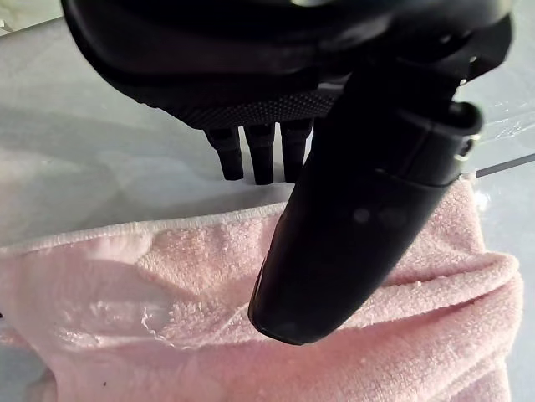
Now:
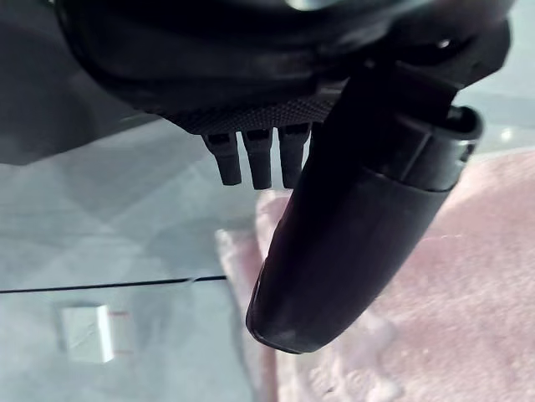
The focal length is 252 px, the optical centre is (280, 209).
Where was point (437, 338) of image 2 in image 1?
[235, 313]
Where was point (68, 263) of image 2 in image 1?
out of view
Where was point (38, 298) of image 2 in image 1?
out of view
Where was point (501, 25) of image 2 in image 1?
on the gripper
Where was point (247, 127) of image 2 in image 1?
on the gripper
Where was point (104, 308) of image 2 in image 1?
out of view
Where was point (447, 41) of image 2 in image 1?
on the gripper
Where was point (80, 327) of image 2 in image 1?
out of view
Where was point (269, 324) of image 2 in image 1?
on the gripper
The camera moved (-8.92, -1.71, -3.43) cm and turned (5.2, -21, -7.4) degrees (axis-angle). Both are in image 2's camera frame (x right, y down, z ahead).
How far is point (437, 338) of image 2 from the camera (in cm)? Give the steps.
Same point in image 1: (235, 313)
Lens distortion: small
Corrected for the turn = (235, 313) rotated by (-5.2, 21, 7.4) degrees = (313, 339)
Parallax in x = 313 − 437 = -124 px
Pixels from centre = 313 − 280 = 33 px
Depth = (focal length × move right − pixels from centre × move ahead) / parallax = (252 × (-8.92) − 33 × (-3.43)) / (-124) = (-2247.84 − (-113.19)) / (-124) = -2134.65 / (-124) = 17.2 cm
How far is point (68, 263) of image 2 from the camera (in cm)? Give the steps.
Same point in image 1: out of view, so can't triangulate
Depth ≈ 35.1 cm
